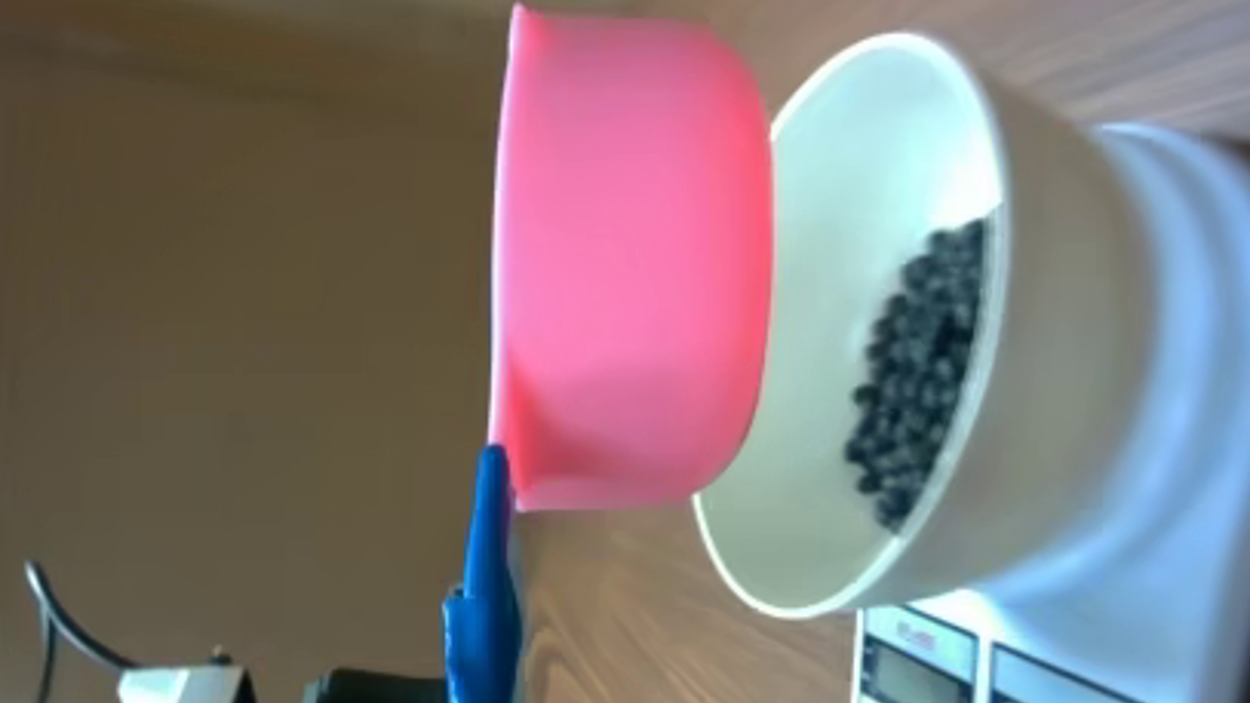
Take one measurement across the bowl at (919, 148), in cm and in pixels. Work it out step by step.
Actual size ≈ 12.8 cm
Edges: (884, 603), (994, 81)
Size in the image = √((994 − 884)² + (603 − 81)²) = 533 px
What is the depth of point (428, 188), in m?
1.02
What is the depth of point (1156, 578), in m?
0.26
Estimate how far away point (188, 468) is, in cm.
103.7
